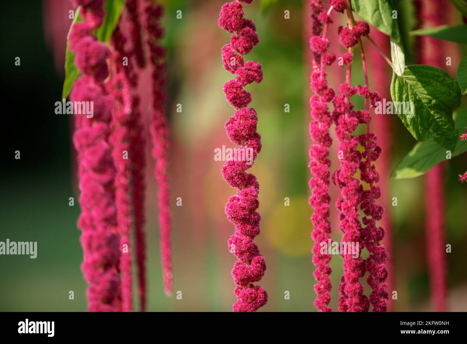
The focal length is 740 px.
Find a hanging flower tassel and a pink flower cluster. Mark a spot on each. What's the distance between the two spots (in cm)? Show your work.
Hanging flower tassel: at (121, 158), depth ≈ 44.6 cm
Pink flower cluster: at (132, 146), depth ≈ 45.7 cm
Gap in the image plane ≈ 0.9 cm
Depth gap = 45.7 - 44.6 = 1.1 cm
Straight-line distance = √(gap in the image plane² + depth gap²) = √(0.9² + 1.1²) = 1.4 cm
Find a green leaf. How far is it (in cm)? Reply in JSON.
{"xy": [71, 61], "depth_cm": 45.4}
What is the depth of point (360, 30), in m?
0.41
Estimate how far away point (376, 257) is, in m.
0.40
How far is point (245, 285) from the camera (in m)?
0.39
